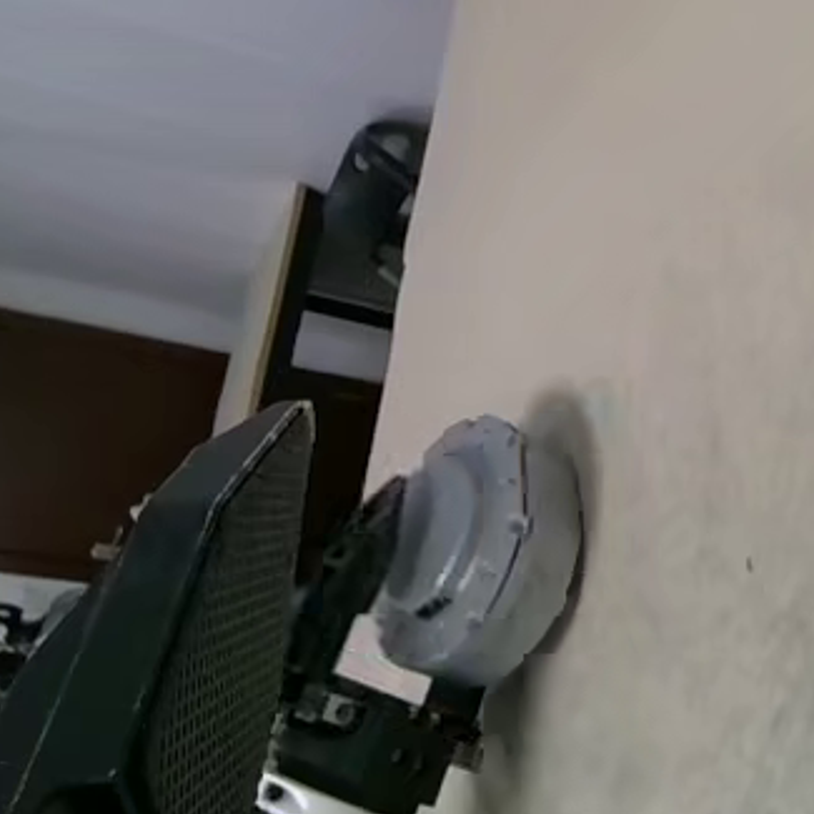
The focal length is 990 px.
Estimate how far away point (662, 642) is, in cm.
26.0
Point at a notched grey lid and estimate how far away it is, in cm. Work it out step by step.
Location: (469, 542)
Edges: (452, 676), (514, 426)
Size in the image = √((514 − 452)² + (676 − 426)²) = 258 px
Actual size ≈ 8.1 cm
Distance = focal length × actual size / size in the image = 990 × 8.1 / 258 = 31.1 cm
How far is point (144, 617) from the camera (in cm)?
6.9
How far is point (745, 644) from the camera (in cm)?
22.6
